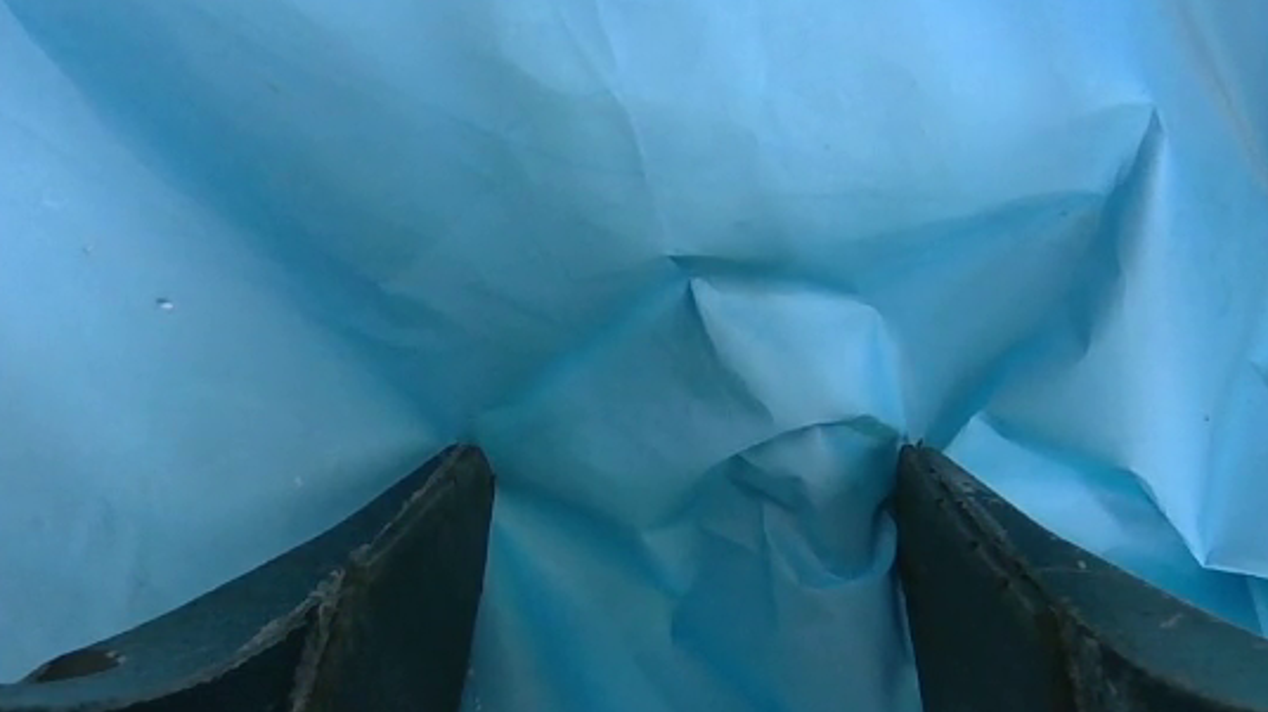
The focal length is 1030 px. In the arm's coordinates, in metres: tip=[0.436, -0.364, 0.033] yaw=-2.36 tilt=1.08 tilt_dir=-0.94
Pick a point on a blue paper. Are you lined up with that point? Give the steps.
Blue paper: pixel (687, 136)
Going straight down, the gripper lands at: (686, 475)
Error right in the image ≈ -0.009 m
Error up in the image ≈ 0.039 m
Image right, in the arm's axes = (cos(yaw), sin(yaw)) = (cos(-2.36), sin(-2.36)) = (-0.710, -0.704)
Image up, in the arm's axes = (-sin(yaw), cos(yaw)) = (0.704, -0.710)
Move = error right · image right + error up · image up = -0.009 · (-0.710, -0.704) + 0.039 · (0.704, -0.710) = (0.034, -0.021) m
Goal = tip + move = (0.436, -0.364) + (0.034, -0.021) = (0.470, -0.385) m
Length of the move = √(0.034² + (-0.021)²) = 0.040 m
Lined up (within 0.02 m)? 0.040 ≥ 0.02, so no
